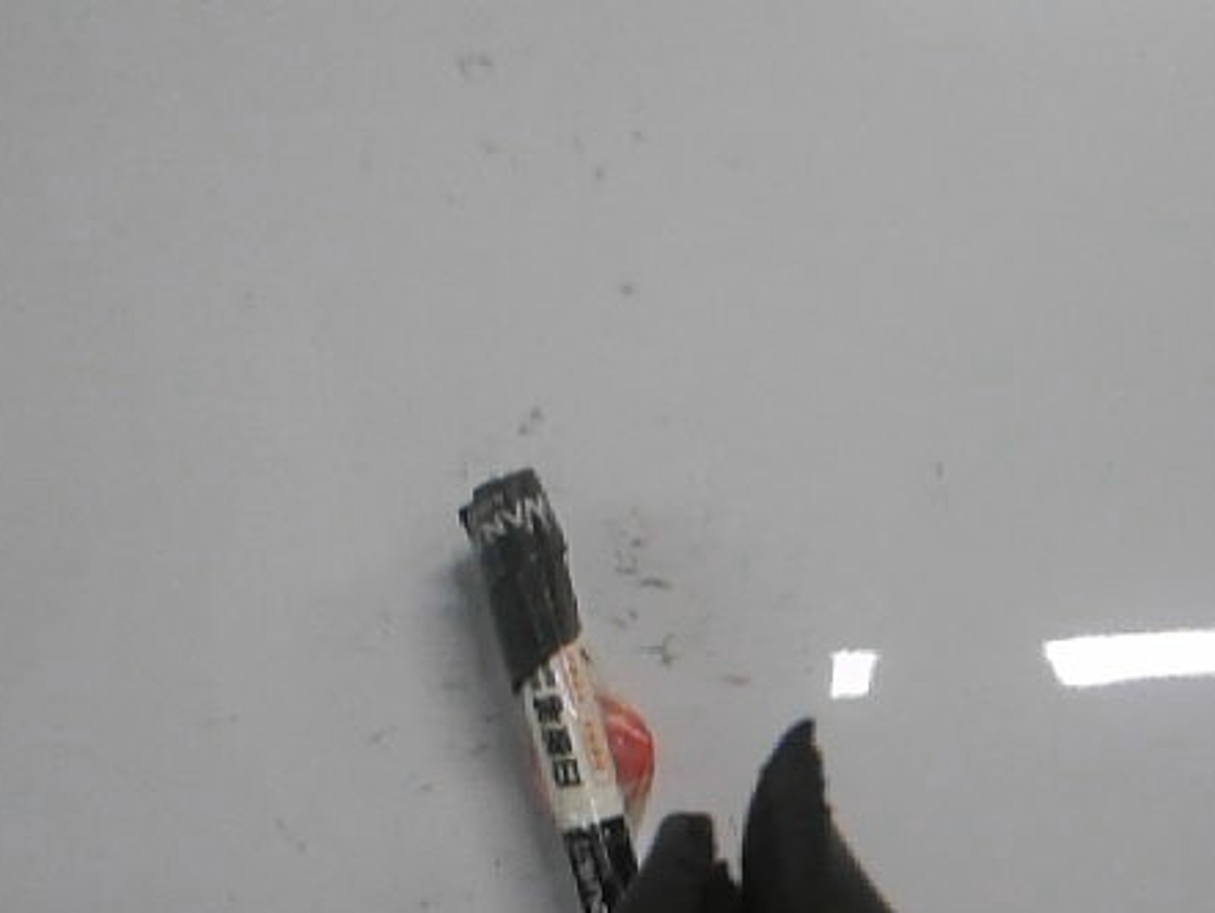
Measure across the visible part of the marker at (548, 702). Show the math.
True size ≈ 1.7 cm
Opposite edges: (522, 711), (593, 689)
Size in the image = √((593 − 522)² + (711 − 689)²) = 74 px
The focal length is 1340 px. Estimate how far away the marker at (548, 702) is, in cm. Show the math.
Distance from the camera = focal length × true size / size in the image = 1340 × 1.7 / 74 = 30.8 cm
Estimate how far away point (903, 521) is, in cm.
33.6
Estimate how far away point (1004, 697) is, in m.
0.330
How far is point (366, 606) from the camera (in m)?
0.331
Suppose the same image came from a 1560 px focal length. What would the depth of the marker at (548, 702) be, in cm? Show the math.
Distance from the camera = focal length × true size / size in the image = 1560 × 1.7 / 74 = 35.8 cm
